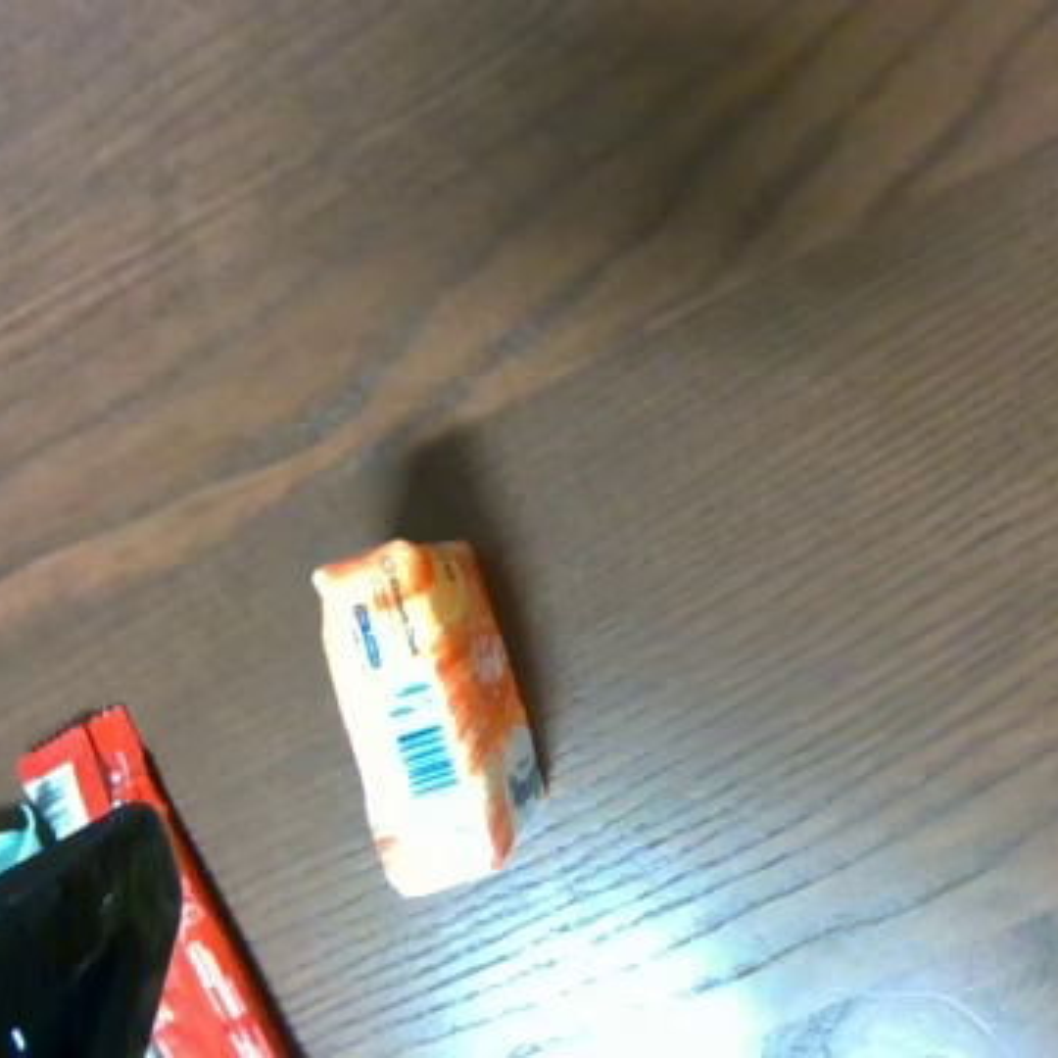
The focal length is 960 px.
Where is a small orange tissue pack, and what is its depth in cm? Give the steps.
Location: (430, 706)
Edge pixels: (388, 544), (476, 876)
Size in the image = √((476 - 388)² + (876 - 544)²) = 343 px
True size ≈ 7.4 cm
Distance from the camera = focal length × true size / size in the image = 960 × 7.4 / 343 = 20.7 cm
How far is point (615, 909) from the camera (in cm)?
25.2
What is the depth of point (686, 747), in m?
0.251
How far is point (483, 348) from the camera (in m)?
0.258
